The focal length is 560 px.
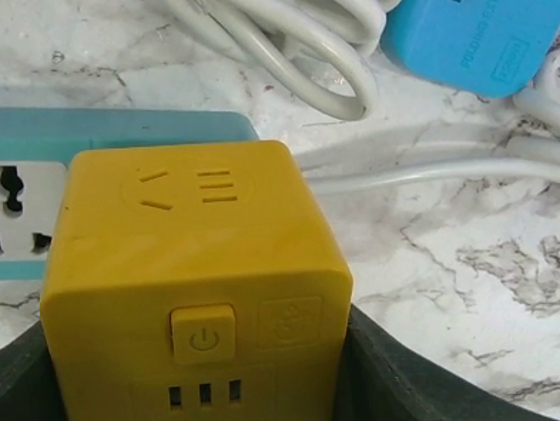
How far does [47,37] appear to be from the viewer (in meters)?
0.177

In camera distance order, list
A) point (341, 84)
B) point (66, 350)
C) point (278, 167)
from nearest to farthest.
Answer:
point (66, 350)
point (278, 167)
point (341, 84)

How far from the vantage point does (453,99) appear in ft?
0.725

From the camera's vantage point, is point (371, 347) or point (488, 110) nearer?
point (371, 347)

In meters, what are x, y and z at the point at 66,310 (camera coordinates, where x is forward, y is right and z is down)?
(0.097, -0.038, 0.018)

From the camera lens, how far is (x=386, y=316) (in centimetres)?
25.9

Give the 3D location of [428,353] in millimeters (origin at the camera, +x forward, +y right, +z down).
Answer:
(275, 72, 70)

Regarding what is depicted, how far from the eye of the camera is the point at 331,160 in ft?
0.720

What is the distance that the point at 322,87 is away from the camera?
0.614 ft

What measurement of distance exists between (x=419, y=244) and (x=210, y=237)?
0.156 m

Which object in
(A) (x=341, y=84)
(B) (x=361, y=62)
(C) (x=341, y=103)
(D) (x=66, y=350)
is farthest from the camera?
(A) (x=341, y=84)

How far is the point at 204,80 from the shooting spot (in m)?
0.195

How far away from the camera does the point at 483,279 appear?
0.264m

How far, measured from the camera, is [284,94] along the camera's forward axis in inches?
8.04

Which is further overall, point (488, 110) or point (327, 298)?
point (488, 110)

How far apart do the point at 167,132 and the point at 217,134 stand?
0.016m

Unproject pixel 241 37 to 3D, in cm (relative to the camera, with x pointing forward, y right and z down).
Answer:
(17.7, -1.2, -5.4)

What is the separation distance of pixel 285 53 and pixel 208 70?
0.093 ft

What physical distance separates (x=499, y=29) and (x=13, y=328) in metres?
0.212

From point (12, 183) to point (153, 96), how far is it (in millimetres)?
56

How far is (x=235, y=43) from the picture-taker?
183 mm

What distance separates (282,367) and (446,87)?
5.68 inches

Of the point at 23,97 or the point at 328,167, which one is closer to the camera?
the point at 23,97
